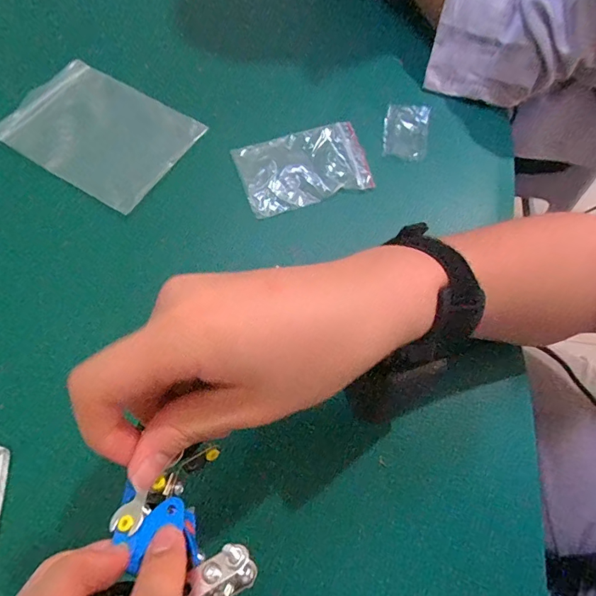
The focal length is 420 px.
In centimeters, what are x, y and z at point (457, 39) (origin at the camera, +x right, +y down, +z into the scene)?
(15.2, -24.6, 39.2)

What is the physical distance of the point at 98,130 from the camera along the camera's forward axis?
40.3cm

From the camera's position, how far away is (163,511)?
18.4 centimetres

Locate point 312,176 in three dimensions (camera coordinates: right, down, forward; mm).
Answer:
(14, -112, 382)

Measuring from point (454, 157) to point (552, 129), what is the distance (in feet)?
0.974

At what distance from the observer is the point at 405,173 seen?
15.21 inches

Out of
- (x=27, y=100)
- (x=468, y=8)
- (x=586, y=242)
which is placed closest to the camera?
(x=586, y=242)

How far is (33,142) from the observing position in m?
0.388

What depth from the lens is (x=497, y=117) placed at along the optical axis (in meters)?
0.409

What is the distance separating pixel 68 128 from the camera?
1.315ft

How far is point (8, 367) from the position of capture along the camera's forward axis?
13.22 inches

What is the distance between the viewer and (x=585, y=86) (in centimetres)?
50.5

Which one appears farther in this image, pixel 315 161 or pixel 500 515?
pixel 315 161

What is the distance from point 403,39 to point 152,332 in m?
0.434

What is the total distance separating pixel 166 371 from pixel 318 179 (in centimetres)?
26.9

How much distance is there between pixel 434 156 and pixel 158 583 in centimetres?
37.8

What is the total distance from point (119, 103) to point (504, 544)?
0.511 metres

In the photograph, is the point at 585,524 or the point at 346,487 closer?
the point at 346,487

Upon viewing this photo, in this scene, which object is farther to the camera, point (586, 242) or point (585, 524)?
point (585, 524)

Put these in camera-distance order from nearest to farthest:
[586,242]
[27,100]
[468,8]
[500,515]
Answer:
[586,242] < [500,515] < [468,8] < [27,100]

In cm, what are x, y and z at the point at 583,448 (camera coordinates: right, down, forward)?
(27.3, 14.3, 39.6)

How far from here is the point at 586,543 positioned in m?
0.377

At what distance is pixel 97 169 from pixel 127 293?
0.122m
